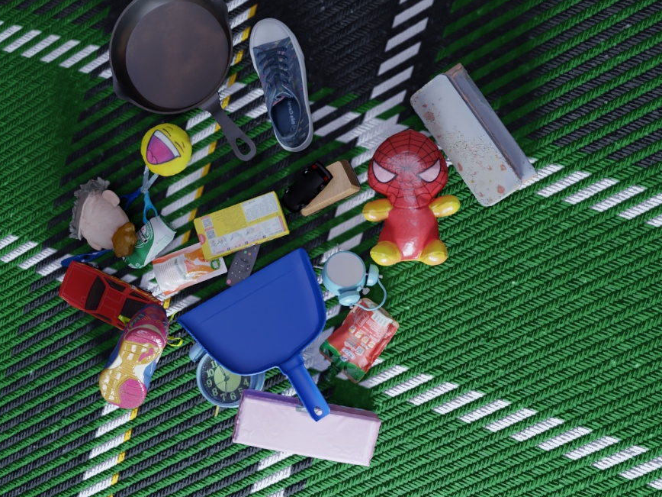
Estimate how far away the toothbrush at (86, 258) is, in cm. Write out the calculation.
Edge pixels: (60, 263), (112, 251)
True span parallel to the image plane ≈ 9.8 cm
Span in pixels = √((112 - 60)² + (263 - 251)²) = 53 px
Focal length ≈ 700 px
Distance from the camera = focal length × true span / span in pixels = 700 × 9.8 / 53 = 129.4 cm
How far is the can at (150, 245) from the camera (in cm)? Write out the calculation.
Edge pixels: (167, 224), (128, 265)
True span parallel to the image plane ≈ 10.0 cm
Span in pixels = √((167 - 128)² + (265 - 224)²) = 57 px
Distance from the camera = focal length × true span / span in pixels = 700 × 10.0 / 57 = 122.8 cm
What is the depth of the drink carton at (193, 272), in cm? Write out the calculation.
Edge pixels: (158, 288), (224, 259)
True span parallel to the image plane ≈ 12.6 cm
Span in pixels = √((224 - 158)² + (288 - 259)²) = 72 px
Distance from the camera = focal length × true span / span in pixels = 700 × 12.6 / 72 = 122.5 cm
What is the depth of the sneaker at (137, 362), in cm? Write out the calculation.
Edge pixels: (159, 304), (113, 404)
True span parallel to the image plane ≈ 18.9 cm
Span in pixels = √((159 - 113)² + (404 - 304)²) = 110 px
Distance from the camera = focal length × true span / span in pixels = 700 × 18.9 / 110 = 120.3 cm
